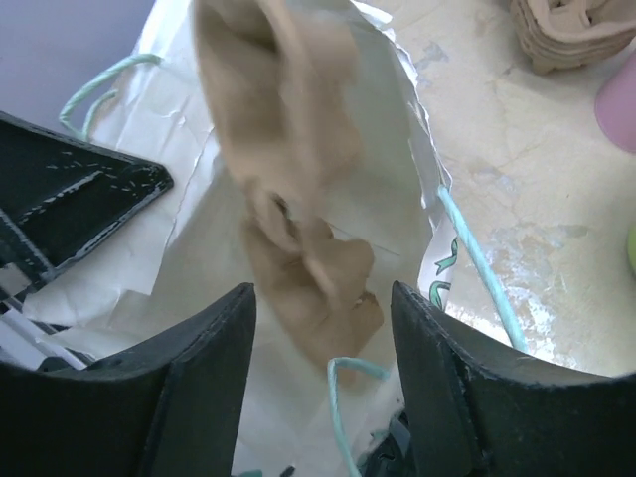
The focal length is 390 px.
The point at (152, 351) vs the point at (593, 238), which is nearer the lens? the point at (152, 351)
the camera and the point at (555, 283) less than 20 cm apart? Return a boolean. false
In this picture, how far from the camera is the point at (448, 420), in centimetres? 7.9 cm
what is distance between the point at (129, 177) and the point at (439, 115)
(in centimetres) 34.3 cm
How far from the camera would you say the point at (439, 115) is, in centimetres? 42.5 cm
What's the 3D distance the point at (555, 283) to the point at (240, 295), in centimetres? 34.5 cm
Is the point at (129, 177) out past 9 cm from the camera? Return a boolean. true
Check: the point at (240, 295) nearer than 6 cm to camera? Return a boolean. false
